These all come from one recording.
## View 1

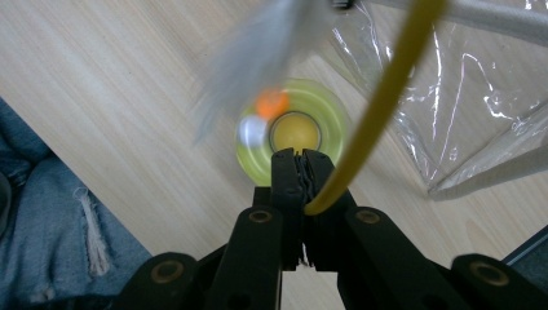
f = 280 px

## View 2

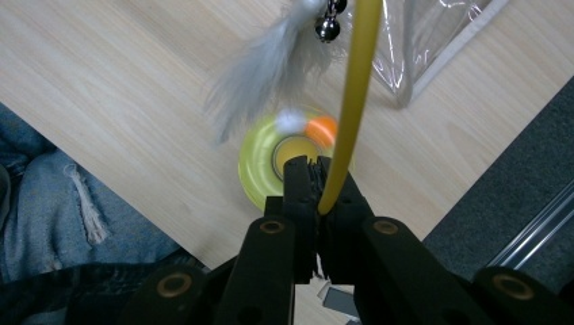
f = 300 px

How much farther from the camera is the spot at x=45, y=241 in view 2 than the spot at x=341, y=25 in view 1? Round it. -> 2 inches.
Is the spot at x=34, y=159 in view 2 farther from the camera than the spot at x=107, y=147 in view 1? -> Yep.
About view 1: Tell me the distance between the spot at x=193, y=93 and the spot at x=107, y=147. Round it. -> 4 inches.
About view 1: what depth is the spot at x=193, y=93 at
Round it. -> 10 inches.
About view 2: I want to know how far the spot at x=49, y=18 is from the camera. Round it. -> 11 inches.
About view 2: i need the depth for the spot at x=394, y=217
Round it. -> 11 inches.
